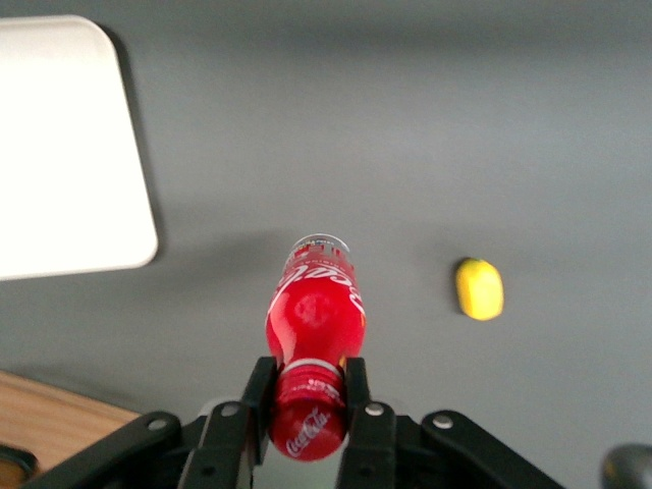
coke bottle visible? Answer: yes
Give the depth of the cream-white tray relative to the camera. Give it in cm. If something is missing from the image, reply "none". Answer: 42.6
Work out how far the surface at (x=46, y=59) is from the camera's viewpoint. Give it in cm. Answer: 39.8
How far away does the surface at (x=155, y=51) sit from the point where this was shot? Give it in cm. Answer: 40.5
